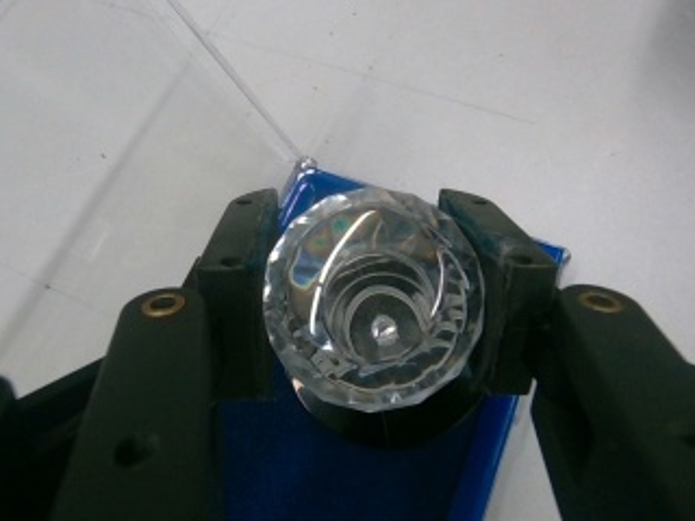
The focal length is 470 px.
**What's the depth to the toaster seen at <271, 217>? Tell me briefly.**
I'd need a view that shows the toaster, and this one doesn't.

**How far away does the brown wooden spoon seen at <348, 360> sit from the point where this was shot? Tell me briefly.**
There isn't a brown wooden spoon in this view.

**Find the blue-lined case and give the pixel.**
<485, 450>

